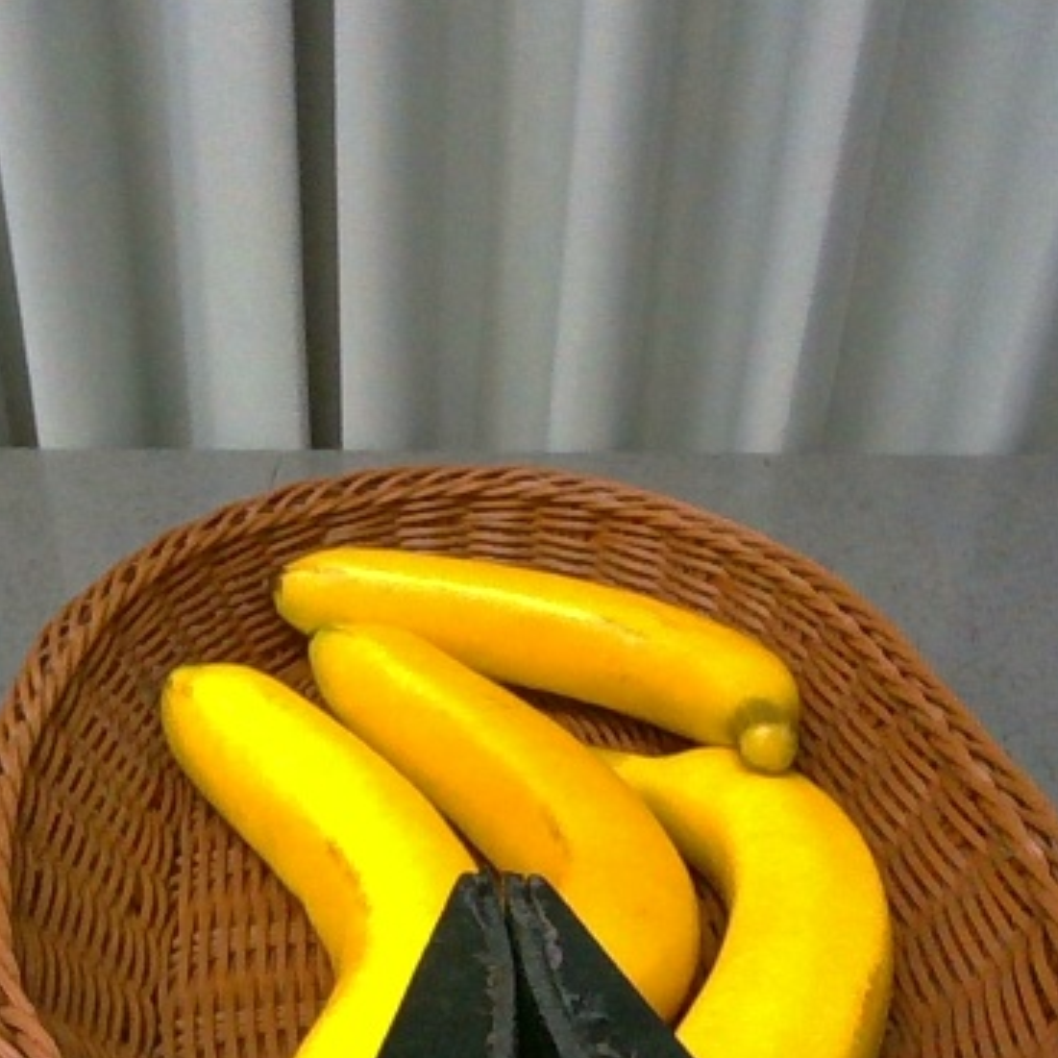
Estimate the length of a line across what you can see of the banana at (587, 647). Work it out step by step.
Real span ≈ 17.3 cm
Edges: (301, 559), (796, 711)
Span in pixels = √((796 − 301)² + (711 − 559)²) = 518 px
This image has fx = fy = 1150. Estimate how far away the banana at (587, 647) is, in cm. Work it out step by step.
Distance from the camera = focal length × real span / span in pixels = 1150 × 17.3 / 518 = 38.4 cm
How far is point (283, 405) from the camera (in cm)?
64.3
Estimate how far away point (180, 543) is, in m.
0.39
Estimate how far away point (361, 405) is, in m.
0.65
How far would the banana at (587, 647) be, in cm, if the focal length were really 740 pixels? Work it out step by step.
Distance from the camera = focal length × real span / span in pixels = 740 × 17.3 / 518 = 24.7 cm
